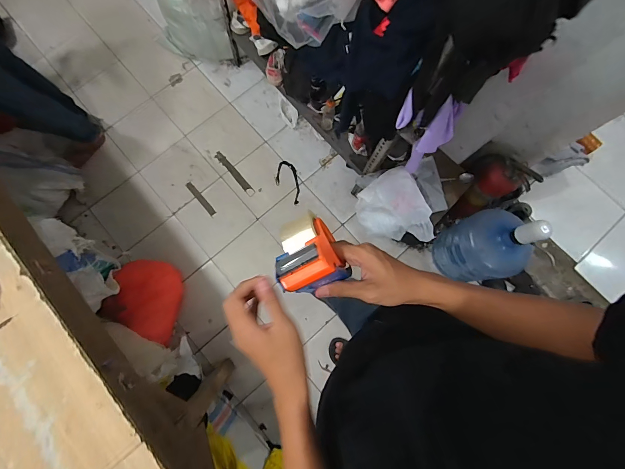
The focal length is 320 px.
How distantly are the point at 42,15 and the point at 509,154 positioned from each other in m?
2.38

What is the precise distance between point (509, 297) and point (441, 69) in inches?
20.90

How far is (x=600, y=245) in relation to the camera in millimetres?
1504

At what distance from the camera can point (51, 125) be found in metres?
1.31

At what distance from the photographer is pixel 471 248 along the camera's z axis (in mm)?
1199

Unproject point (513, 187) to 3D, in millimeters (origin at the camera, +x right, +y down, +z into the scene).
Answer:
(739, -172, 1169)

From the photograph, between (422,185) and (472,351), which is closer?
(472,351)

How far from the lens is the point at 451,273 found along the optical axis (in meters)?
1.43

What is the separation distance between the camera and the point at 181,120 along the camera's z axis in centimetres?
166.8

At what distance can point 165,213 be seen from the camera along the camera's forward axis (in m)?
1.58

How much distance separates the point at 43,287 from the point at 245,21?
1.29 meters

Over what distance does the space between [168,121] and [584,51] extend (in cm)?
168.5

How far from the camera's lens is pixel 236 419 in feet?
4.04

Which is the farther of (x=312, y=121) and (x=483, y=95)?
(x=312, y=121)

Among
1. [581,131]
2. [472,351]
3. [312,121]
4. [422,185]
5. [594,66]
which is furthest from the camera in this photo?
[312,121]

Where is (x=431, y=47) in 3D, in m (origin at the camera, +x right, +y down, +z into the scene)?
(0.247, -0.388, 0.661)

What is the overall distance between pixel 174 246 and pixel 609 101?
167.9 cm

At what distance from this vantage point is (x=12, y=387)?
2.252ft

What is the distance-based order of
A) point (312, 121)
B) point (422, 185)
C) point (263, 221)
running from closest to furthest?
point (422, 185) < point (312, 121) < point (263, 221)

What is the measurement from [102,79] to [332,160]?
1.28m

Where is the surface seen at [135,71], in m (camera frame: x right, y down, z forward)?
(-0.929, -0.856, 1.673)

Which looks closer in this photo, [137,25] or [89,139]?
[89,139]

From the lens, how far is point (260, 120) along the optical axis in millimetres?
1694
